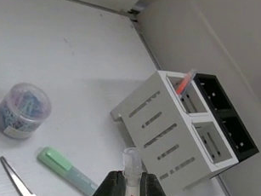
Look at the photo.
[request] Tell me how far it is between the paper clip container near (22, 110) and the green highlighter near (67, 169). Use centimeters. Leave out the unit.
[reply] 10.2
[request] will need to grip the paper clip container near (22, 110), how wide is it
Use centimeters. Leave out the unit.
[reply] 7.7
